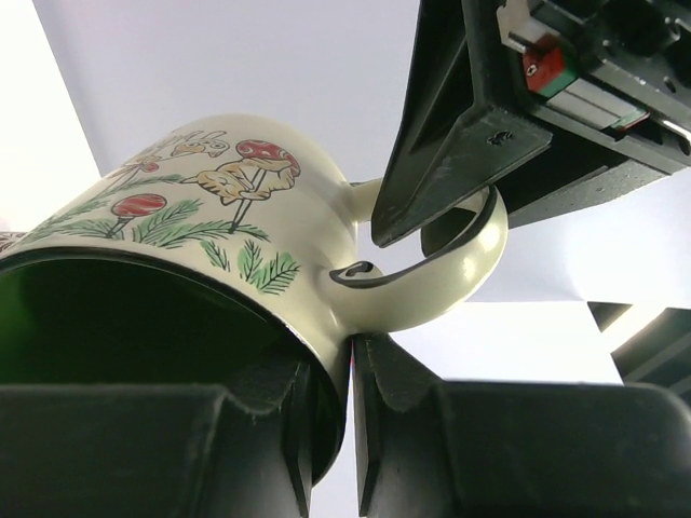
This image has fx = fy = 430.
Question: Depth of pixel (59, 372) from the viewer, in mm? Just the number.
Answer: 135

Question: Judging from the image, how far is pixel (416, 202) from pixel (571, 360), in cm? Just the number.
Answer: 83.6

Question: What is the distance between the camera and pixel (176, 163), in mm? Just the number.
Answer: 119

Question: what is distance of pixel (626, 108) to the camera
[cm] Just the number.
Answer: 8.8

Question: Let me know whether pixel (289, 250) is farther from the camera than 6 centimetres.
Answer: yes

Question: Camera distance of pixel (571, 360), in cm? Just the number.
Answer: 81.9

